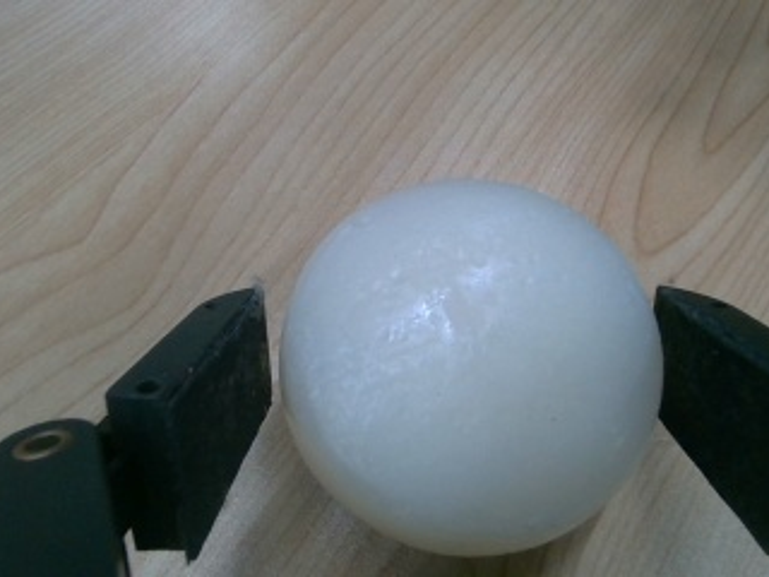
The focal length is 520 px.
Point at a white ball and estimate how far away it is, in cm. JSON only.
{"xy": [472, 349], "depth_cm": 7.0}
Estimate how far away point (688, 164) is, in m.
0.139
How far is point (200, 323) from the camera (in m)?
0.081
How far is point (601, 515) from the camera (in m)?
0.105
